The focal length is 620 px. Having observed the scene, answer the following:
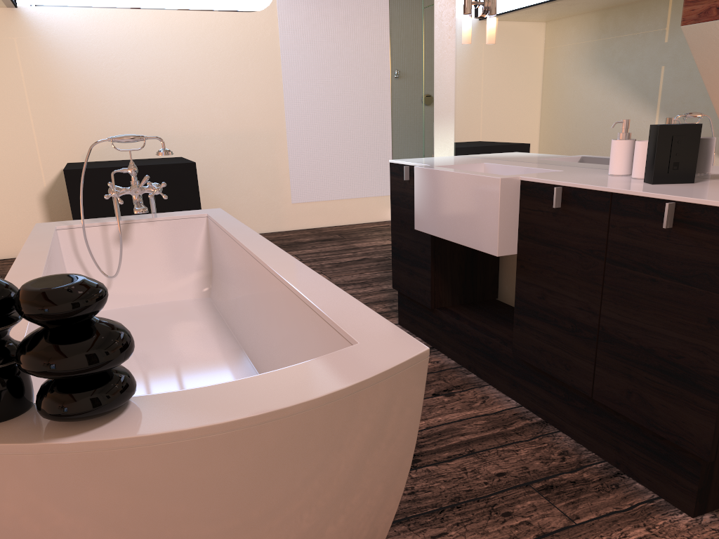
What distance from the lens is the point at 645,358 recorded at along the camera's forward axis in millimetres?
1693

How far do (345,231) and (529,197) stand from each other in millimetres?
3900

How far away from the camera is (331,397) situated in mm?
967

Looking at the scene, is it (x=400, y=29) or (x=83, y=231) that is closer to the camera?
(x=83, y=231)

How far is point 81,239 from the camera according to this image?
2.64 metres

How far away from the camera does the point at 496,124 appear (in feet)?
9.08

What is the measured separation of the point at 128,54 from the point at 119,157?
0.84m

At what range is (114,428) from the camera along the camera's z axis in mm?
874

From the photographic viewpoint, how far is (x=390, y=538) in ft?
5.41

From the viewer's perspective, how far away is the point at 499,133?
2757mm

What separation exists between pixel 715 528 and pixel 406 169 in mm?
1816

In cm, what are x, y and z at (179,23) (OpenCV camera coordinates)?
(-151, -228, 522)

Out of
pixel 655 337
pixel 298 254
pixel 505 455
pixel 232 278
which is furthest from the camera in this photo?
pixel 298 254

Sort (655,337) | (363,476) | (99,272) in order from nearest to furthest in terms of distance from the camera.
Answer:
(363,476), (655,337), (99,272)

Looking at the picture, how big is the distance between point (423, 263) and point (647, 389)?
1295 millimetres

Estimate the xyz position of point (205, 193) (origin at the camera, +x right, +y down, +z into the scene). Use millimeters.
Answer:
(-1397, -916, 5641)

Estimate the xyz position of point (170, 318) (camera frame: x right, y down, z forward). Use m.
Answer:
(-0.77, 0.10, 2.53)

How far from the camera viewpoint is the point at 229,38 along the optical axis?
540cm

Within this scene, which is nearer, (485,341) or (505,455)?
(505,455)

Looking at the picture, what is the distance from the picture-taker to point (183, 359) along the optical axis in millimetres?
2095

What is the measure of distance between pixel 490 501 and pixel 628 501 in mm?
385

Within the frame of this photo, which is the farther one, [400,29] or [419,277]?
[400,29]

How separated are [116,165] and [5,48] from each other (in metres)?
1.50
